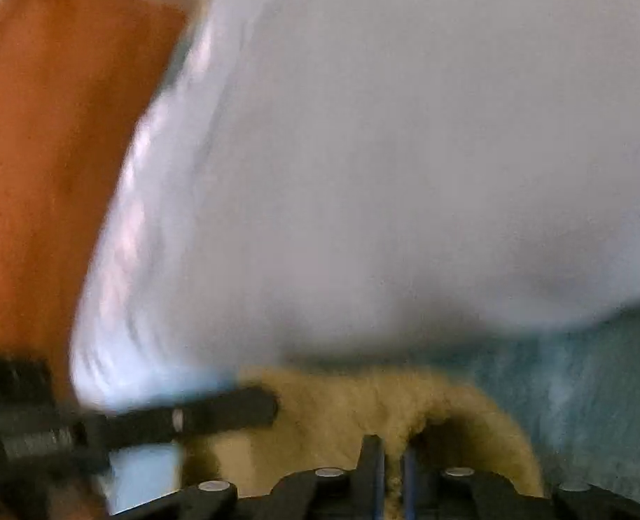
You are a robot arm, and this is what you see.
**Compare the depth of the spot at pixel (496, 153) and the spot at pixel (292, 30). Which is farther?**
The spot at pixel (292, 30)

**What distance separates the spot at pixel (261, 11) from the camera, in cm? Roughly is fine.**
Around 52 cm

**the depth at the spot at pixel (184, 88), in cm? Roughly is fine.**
Around 69 cm

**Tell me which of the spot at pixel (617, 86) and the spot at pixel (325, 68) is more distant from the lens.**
The spot at pixel (325, 68)

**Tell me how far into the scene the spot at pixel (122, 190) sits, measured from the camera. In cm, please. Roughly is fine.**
Around 76 cm

